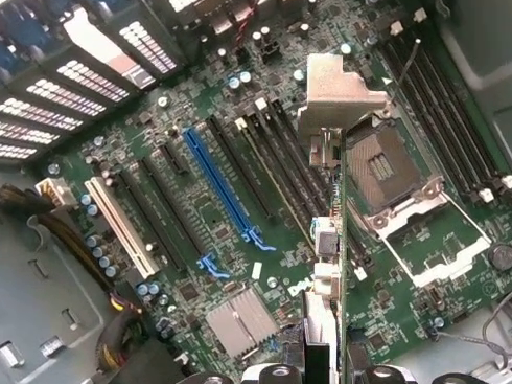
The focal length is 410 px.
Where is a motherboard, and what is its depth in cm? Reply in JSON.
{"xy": [202, 196], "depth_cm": 32.4}
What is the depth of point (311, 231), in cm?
32.3
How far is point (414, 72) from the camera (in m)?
0.318
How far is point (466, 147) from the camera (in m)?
0.324
